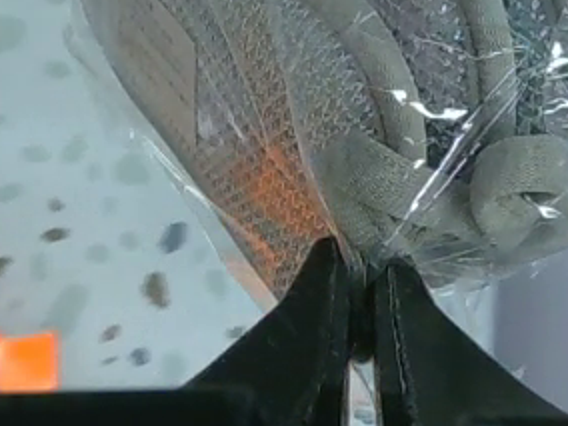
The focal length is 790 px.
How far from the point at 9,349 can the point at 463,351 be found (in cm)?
22.9

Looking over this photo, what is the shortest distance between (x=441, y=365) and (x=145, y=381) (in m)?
0.311

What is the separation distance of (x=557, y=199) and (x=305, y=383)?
0.248 feet

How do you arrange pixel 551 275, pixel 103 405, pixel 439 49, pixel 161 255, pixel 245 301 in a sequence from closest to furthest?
pixel 103 405 < pixel 439 49 < pixel 161 255 < pixel 245 301 < pixel 551 275

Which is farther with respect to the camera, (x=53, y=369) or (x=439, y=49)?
(x=53, y=369)

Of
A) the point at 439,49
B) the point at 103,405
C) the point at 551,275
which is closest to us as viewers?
the point at 103,405

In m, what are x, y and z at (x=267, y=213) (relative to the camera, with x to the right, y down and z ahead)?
(-0.003, 0.000, 0.154)

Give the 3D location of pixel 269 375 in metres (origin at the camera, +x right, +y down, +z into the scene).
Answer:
(-0.001, 0.017, 0.086)

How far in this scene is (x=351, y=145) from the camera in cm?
13.4

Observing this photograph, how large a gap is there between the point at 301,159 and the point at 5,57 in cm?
21.6

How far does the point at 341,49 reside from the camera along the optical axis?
13.3 centimetres

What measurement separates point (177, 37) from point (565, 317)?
50.7 cm

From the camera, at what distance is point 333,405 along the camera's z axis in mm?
78

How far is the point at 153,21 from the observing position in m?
0.163

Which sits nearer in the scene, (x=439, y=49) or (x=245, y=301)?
(x=439, y=49)

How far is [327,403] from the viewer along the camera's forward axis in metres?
0.077

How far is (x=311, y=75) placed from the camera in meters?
0.136

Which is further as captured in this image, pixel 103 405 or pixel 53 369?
pixel 53 369

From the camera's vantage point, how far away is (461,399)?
0.076 meters

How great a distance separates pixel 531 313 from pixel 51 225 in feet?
1.332

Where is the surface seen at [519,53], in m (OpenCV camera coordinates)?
(0.041, -0.028, 0.132)

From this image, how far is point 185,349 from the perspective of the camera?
0.395 m

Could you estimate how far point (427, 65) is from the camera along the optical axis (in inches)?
5.17
